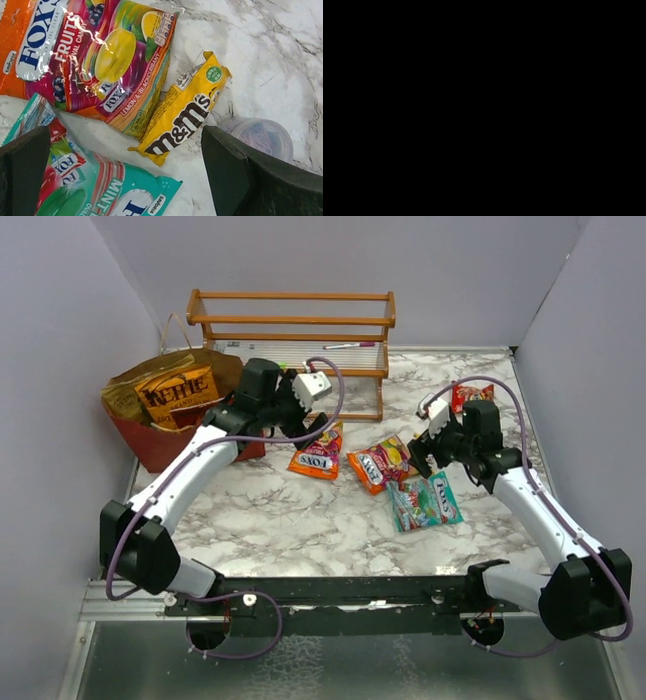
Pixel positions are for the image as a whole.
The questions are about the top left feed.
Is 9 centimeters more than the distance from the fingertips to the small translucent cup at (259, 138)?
no
